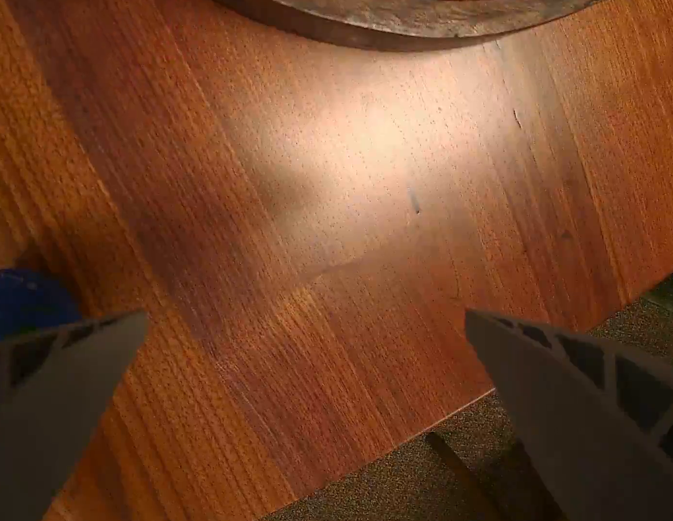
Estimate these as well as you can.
Need depth of pixel <438, 430> from the camera. Tell me briefly.
Maybe 1246 millimetres.
What depth would a depth sensor at the camera report for pixel <7, 216>? Answer in a sentence.
It's 221 millimetres away.
Compute the depth of pixel <424, 220> in camera coordinates. Tell me briefly.
About 264 millimetres from the camera.
